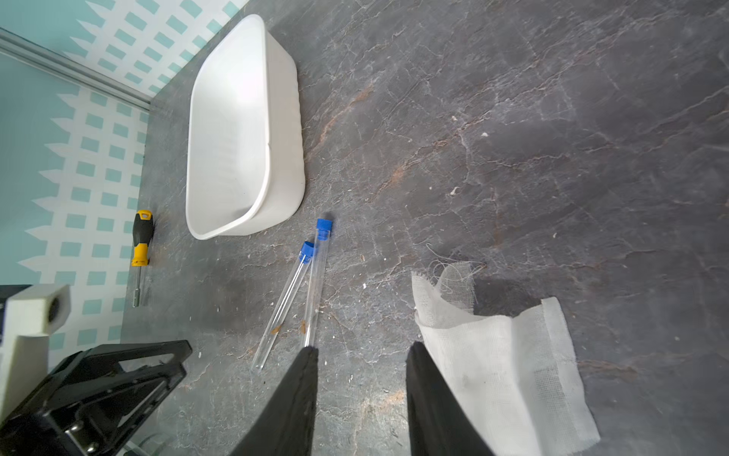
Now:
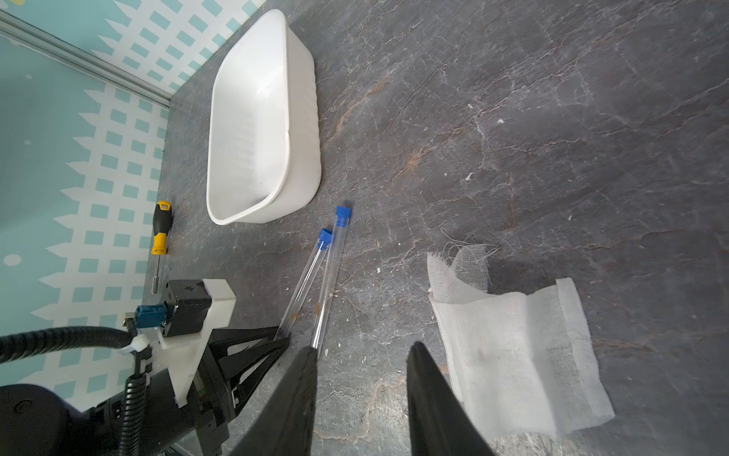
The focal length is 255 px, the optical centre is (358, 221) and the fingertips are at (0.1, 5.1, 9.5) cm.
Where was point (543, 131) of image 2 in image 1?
[527, 146]
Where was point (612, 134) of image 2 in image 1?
[595, 151]
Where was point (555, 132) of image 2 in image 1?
[539, 147]
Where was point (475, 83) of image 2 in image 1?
[459, 95]
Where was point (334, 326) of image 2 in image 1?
[320, 343]
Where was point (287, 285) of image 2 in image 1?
[272, 299]
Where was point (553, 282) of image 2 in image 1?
[539, 301]
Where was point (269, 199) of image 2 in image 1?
[251, 213]
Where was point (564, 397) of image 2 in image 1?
[550, 421]
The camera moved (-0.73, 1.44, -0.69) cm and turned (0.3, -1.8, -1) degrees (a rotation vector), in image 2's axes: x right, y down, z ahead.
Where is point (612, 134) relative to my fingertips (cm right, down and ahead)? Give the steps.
Same point in image 1: (595, 151)
Lens distortion: small, but non-square pixels can throw off triangulation
Depth by eye ≈ 16.8 cm
Right of the camera ≈ 16.8 cm
Down from the camera ≈ -5.3 cm
From the fingertips = (right, down, depth) − fingertips = (16.8, -5.3, 16.8) − (0.1, 5.1, 9.5) = (16.7, -10.4, 7.3) cm
Would the fingertips close on that exact spot? no
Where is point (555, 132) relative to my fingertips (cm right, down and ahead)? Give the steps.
Same point in image 1: (539, 147)
Lens distortion: small
Without the rotation = (539, 147) rotated by (-0.3, 1.8, 1) degrees = (552, 150)
Parallax in y = 150 − 132 = 18 px
Pixels from centre = 150 − 221 = -71 px
Depth = (focal length × move down − pixels from centre × move ahead) / parallax = (255 × 1.44 − (-71) × (-0.69)) / 18 = (367.2 − 48.99) / 18 = 318.21 / 18 = 17.7 cm
Right of the camera ≈ 13.7 cm
Down from the camera ≈ -5.7 cm
From the fingertips = (right, down, depth) − fingertips = (13.7, -5.7, 17.7) − (0.1, 5.1, 9.5) = (13.6, -10.8, 8.2) cm
Would the fingertips close on that exact spot? no
